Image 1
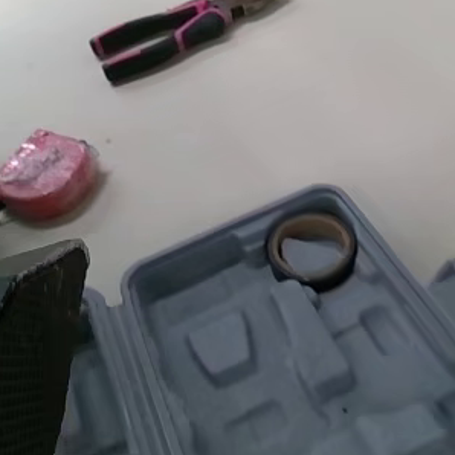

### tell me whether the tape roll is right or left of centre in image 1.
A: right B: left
A

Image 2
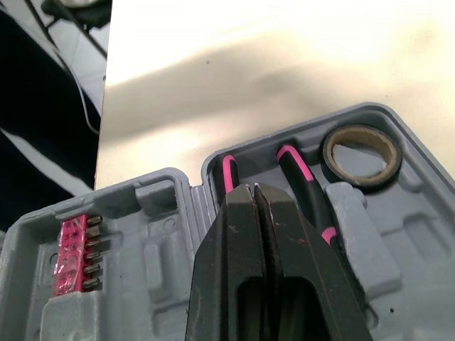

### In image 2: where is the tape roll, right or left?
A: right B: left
A

